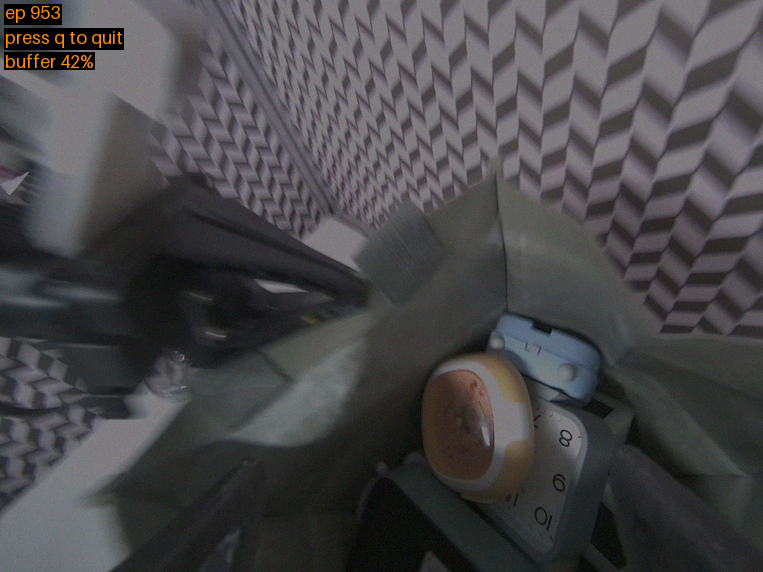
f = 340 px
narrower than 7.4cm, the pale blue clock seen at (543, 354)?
Yep
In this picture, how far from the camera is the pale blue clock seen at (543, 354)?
19.6cm
